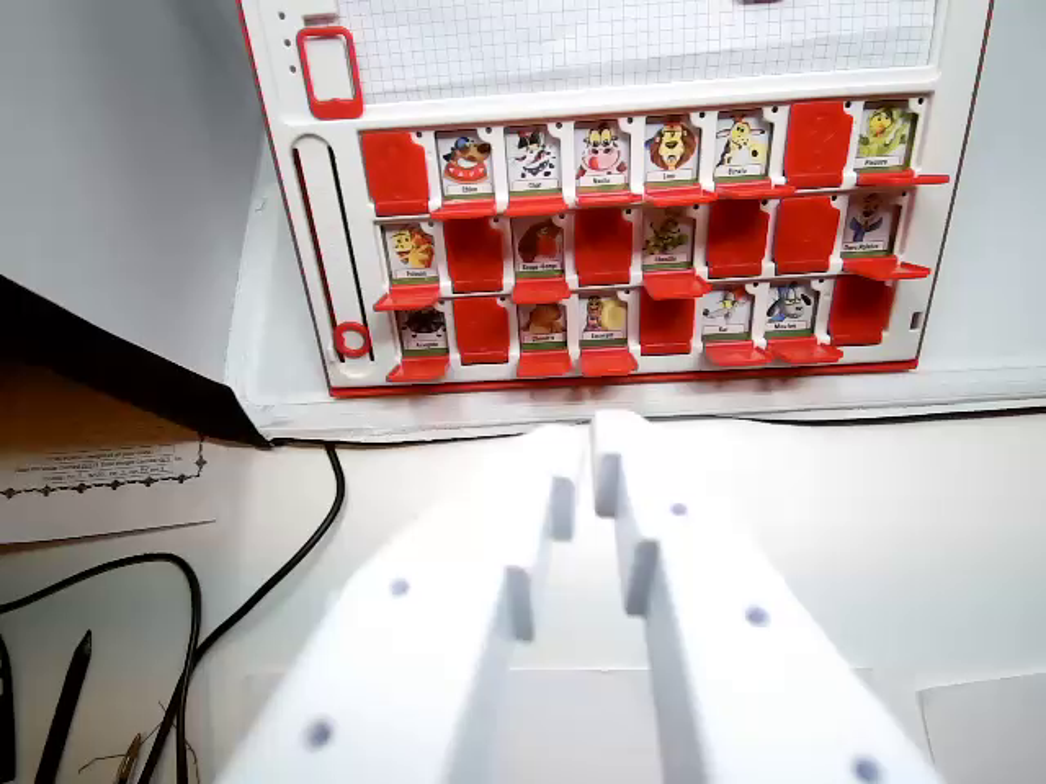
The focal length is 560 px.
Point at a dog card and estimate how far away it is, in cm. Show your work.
Location: (466, 175)
Opposite edges: (441, 166), (489, 162)
Span in pixels = √((489 − 441)² + (166 − 162)²) = 48 px
Physical span ≈ 2.3 cm
Distance = focal length × physical span / span in pixels = 560 × 2.3 / 48 = 26.8 cm
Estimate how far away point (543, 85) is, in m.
0.248
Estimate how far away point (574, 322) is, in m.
0.297
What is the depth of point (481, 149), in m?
0.261
